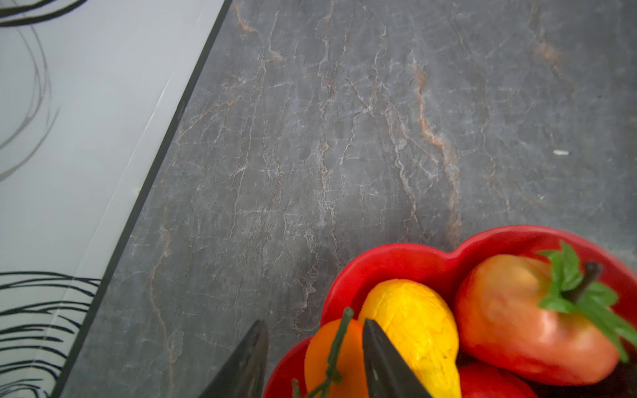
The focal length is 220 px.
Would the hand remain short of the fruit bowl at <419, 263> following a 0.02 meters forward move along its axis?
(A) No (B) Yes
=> B
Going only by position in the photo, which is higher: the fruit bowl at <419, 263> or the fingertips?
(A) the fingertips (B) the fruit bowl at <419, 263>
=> B
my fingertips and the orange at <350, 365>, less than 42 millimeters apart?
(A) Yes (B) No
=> A
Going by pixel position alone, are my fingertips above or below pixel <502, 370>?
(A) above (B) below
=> A
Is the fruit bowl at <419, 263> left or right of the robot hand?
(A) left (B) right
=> B
